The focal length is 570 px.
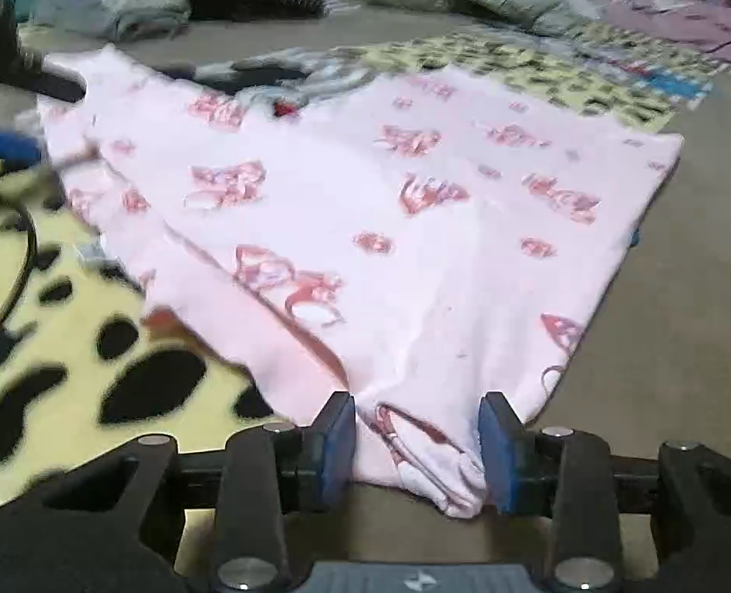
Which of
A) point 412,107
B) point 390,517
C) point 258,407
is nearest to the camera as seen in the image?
point 390,517

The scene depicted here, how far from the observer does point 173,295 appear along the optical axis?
20.3 centimetres

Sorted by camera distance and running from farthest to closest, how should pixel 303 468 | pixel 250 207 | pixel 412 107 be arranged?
pixel 412 107, pixel 250 207, pixel 303 468

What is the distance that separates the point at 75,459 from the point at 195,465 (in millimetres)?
83

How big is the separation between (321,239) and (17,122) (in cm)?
26.5

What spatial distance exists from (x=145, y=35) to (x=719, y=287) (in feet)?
1.832

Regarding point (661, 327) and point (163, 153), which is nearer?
point (661, 327)

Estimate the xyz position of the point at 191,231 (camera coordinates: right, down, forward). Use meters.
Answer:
(-0.075, -0.027, 0.239)

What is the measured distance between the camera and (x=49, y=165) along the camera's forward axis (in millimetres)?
288

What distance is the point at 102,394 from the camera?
17.0 centimetres

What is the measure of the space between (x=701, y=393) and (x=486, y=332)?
3.43 inches

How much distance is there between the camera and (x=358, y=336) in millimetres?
195

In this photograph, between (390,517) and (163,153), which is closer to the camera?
(390,517)

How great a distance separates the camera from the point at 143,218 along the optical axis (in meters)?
0.245

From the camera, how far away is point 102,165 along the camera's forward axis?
28.6 centimetres

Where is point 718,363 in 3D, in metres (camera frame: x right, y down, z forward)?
(0.143, 0.029, 0.201)

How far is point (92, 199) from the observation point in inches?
10.02

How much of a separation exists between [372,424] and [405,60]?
46.2cm

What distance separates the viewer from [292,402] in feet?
0.564

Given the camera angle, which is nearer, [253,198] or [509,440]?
[509,440]

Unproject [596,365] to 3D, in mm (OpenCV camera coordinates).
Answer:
(84, 26, 197)

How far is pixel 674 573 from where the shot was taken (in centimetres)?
5.1

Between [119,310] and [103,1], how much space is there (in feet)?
1.534
